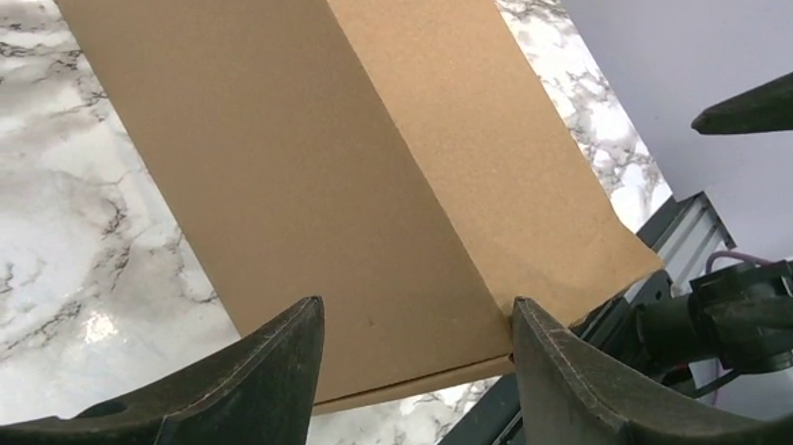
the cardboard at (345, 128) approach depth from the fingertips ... 5.1 centimeters.
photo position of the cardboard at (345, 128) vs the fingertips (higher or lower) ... Higher.
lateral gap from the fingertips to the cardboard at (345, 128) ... Left by 2.2 centimeters.
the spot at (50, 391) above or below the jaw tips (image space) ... Below.
